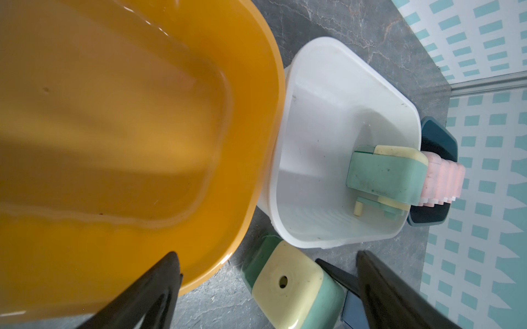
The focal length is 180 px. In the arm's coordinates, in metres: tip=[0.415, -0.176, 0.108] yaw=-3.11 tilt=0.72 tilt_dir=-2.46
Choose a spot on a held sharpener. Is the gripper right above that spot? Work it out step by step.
Held sharpener: at (285, 284)
Where the gripper would land: (243, 243)
Gap right in the picture ≈ 0.052 m
Gap up in the picture ≈ -0.060 m
Picture right, in the arm's axes = (cos(yaw), sin(yaw)) = (cos(-3.11), sin(-3.11)) = (-1.000, -0.032)
Picture up, in the arm's axes = (-sin(yaw), cos(yaw)) = (0.032, -1.000)
Move = gap right × picture right + gap up × picture up = 0.052 × (-1.000, -0.032) + (-0.060) × (0.032, -1.000) = (-0.054, 0.058) m
Target = tip + move = (0.415, -0.176) + (-0.054, 0.058) = (0.361, -0.118) m
Distance to move = √((-0.054)² + 0.058²) = 0.079 m
Lined up (within 0.02 m)? 0.079 ≥ 0.02, so no
